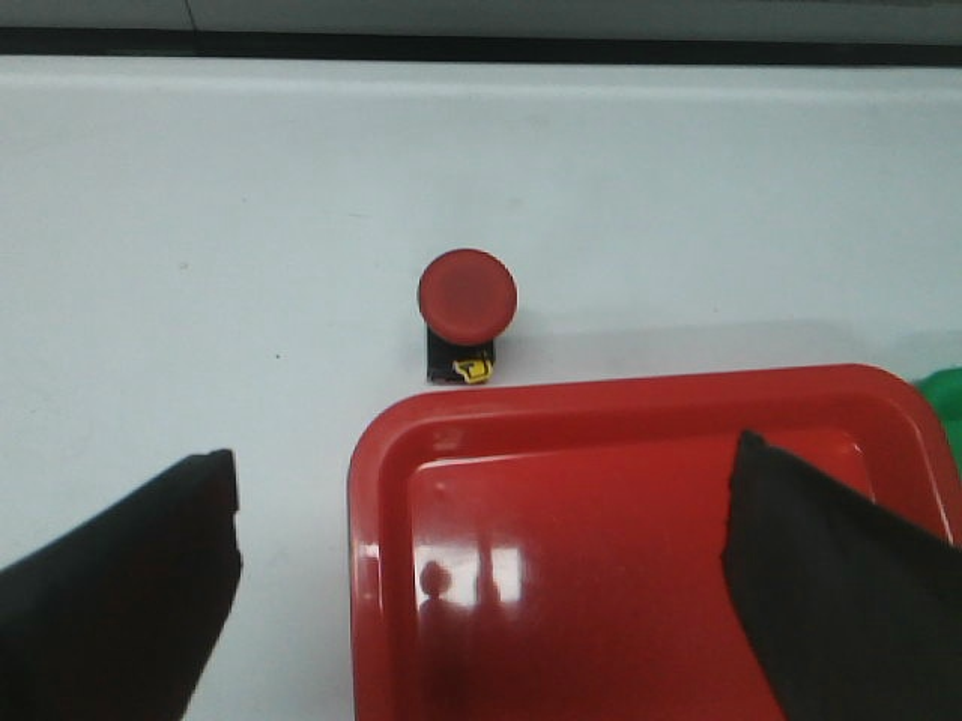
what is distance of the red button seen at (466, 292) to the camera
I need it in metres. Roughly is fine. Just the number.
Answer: 0.28
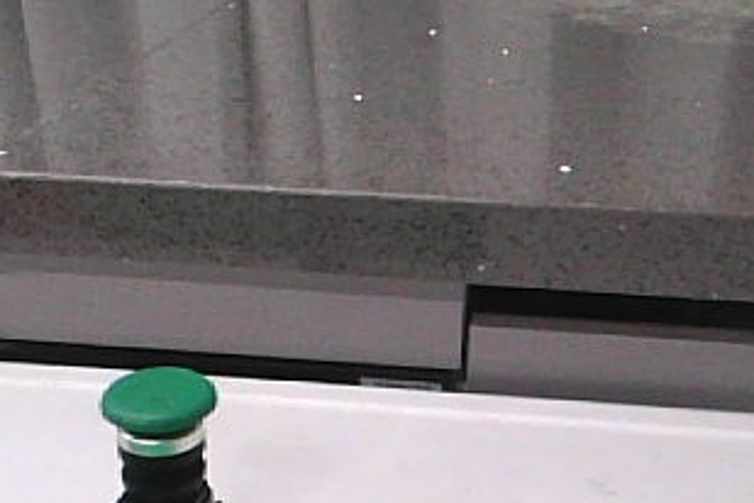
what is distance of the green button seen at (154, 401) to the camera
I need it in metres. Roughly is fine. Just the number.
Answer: 0.39
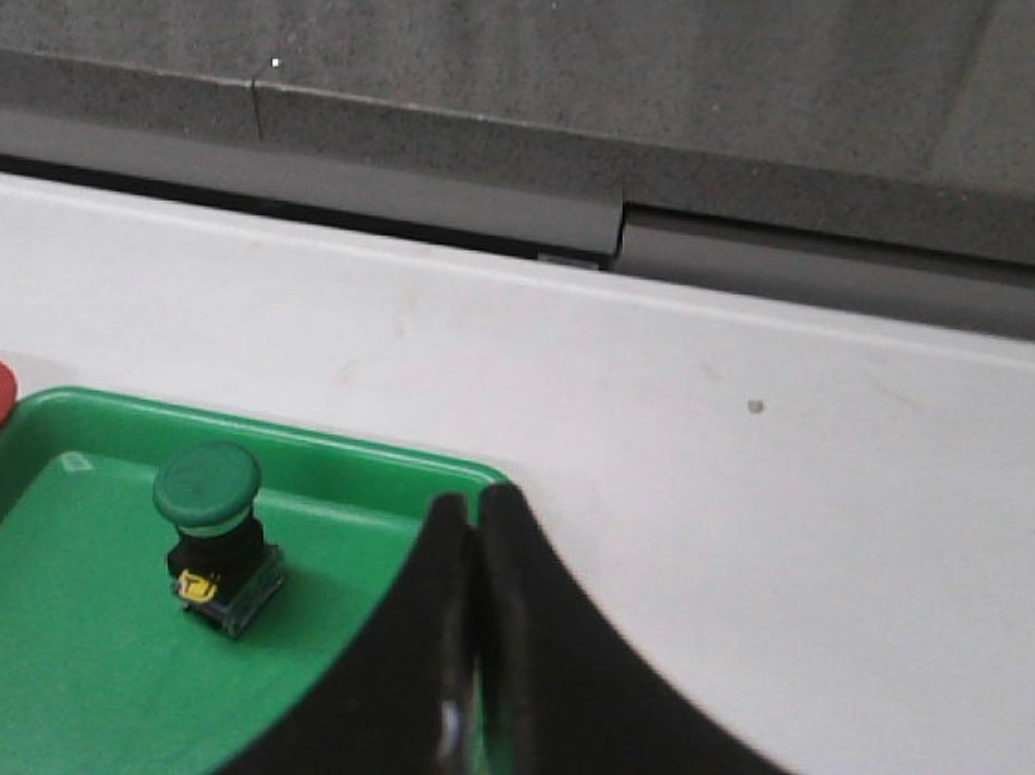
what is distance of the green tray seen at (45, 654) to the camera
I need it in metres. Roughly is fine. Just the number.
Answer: 0.36
